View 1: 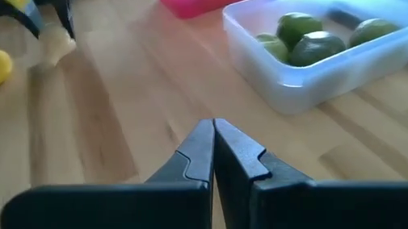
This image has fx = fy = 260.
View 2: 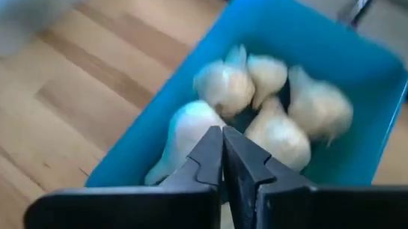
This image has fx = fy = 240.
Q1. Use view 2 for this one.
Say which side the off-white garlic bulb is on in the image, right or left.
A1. right

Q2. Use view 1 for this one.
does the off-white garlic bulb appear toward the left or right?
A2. left

